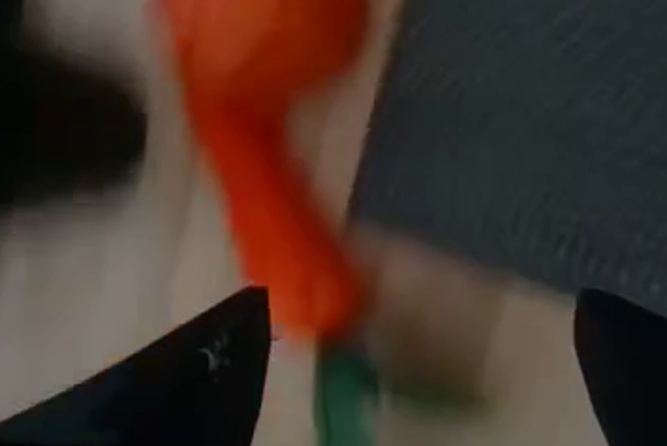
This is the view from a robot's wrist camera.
If the left side of the image is trimmed away right up to the gripper, is the red pepper located at 265,4 removed?
[A] no
[B] yes
[B]
From the camera's view, which side of the gripper is the carrot located at 277,230 on, left or right?
[A] right
[B] left
[B]
